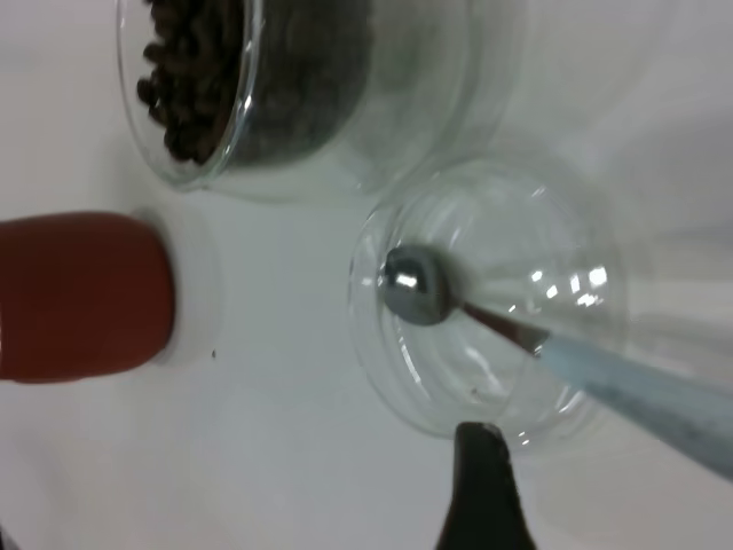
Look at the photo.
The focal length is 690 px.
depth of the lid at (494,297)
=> Estimated at 207 mm.
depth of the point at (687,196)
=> Estimated at 160 mm.
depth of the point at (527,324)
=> Estimated at 198 mm.
